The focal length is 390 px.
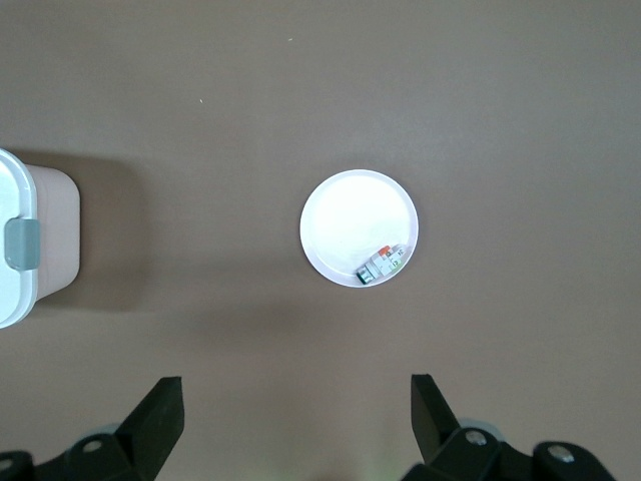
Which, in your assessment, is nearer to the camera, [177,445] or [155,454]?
[155,454]

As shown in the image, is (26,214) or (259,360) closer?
(26,214)

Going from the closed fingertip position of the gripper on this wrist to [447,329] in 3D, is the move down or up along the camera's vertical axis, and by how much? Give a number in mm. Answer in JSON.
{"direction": "down", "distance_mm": 84}

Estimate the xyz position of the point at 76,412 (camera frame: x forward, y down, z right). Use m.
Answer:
(0.683, 0.303, -0.438)

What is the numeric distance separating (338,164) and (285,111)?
0.116m

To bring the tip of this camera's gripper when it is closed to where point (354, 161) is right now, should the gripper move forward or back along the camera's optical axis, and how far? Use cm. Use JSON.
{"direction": "forward", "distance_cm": 44.9}

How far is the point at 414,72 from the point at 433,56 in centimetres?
3.7

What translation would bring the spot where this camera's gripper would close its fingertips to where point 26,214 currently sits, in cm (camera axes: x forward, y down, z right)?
(31.8, -9.4, -36.1)

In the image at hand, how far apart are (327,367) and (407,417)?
0.538 ft

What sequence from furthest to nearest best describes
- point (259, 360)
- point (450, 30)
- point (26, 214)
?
point (259, 360) > point (450, 30) > point (26, 214)

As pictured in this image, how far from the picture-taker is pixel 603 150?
596 mm

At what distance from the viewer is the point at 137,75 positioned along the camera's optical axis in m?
0.608

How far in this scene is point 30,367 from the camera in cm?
67.5

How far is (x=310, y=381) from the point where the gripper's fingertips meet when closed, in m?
0.527

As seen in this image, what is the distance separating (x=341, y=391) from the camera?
0.660 meters

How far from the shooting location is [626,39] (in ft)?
1.889

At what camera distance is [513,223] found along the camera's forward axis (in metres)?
0.615

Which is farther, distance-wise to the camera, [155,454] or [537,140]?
[537,140]

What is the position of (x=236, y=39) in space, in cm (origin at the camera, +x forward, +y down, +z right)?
(59.6, -31.4, -13.3)

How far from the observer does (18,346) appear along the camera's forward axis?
0.671 meters

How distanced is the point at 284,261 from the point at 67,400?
0.466m

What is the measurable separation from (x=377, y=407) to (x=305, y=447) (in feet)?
0.477

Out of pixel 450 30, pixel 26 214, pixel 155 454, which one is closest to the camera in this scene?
pixel 155 454

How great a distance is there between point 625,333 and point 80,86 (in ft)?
3.181

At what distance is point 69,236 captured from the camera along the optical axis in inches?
23.68

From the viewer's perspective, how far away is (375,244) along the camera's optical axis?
2.045 feet

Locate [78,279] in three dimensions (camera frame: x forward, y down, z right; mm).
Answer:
(653, 63, -415)
